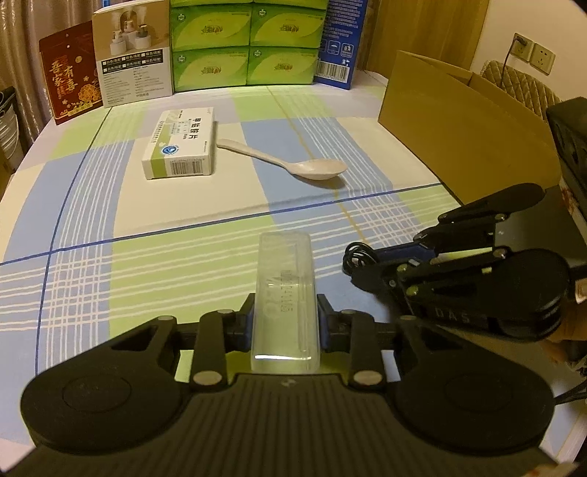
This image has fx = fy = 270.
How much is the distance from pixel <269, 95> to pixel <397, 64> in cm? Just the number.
21.2
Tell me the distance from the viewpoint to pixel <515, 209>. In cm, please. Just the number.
13.1
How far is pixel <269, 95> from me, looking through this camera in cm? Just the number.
41.4
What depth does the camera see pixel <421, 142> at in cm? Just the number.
32.3
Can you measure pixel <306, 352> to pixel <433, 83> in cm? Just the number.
32.9
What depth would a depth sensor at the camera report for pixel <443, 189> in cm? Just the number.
30.0
